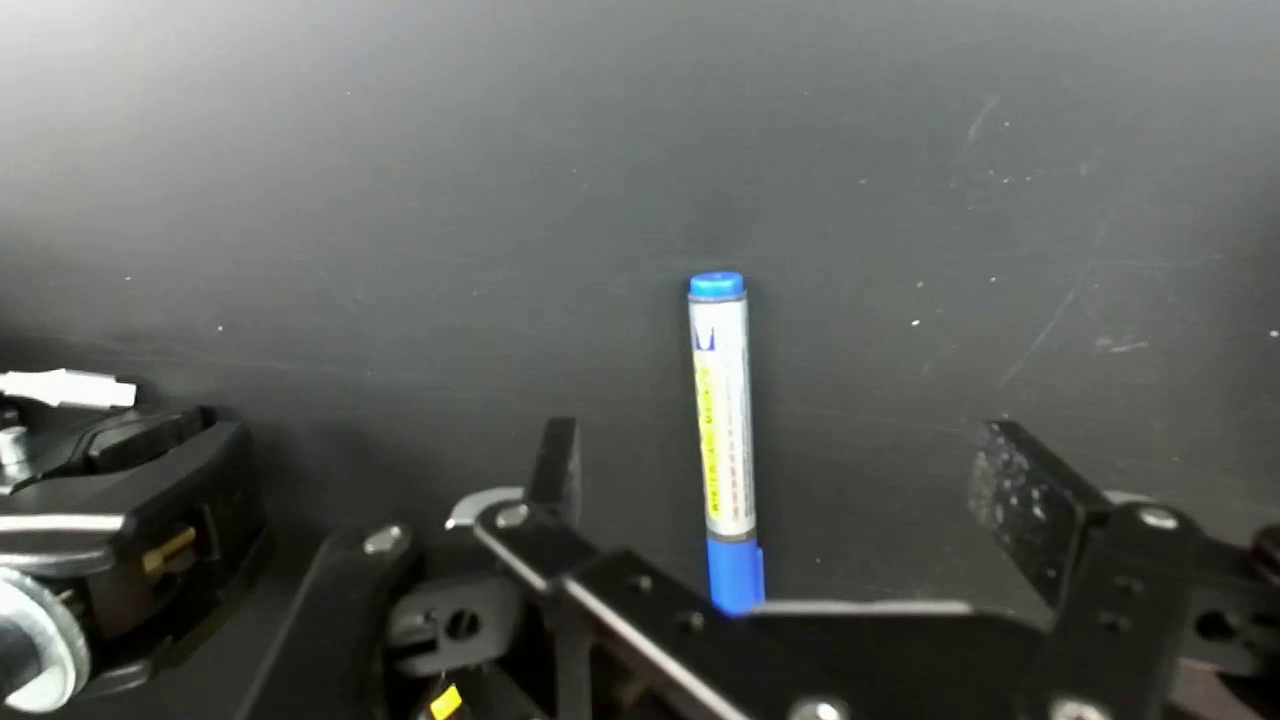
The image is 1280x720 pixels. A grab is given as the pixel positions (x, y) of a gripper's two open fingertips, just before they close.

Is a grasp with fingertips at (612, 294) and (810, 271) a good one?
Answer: No

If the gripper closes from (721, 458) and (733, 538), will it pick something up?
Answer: No

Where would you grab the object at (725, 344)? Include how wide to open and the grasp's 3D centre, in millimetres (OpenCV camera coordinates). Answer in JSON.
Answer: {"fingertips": [[669, 445], [781, 436]], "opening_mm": 39, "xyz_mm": [28, 27, 258]}

